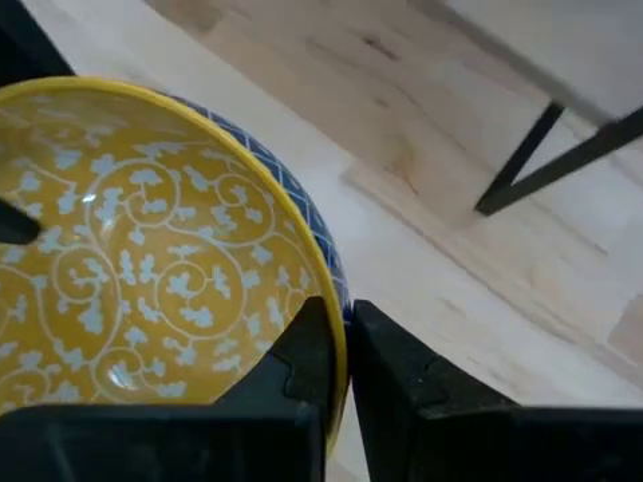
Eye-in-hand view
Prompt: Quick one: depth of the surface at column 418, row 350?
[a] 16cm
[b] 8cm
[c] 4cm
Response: b

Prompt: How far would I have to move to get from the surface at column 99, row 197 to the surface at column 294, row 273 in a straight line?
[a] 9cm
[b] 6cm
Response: b

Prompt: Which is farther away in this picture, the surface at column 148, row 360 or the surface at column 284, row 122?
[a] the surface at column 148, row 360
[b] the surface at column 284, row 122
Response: b

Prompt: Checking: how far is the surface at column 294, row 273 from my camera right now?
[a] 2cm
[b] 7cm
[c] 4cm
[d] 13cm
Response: d

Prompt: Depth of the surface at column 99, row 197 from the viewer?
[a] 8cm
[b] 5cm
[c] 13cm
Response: c

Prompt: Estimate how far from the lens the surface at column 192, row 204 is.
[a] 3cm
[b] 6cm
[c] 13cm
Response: c

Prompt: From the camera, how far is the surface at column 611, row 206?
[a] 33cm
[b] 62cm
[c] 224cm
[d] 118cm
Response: a

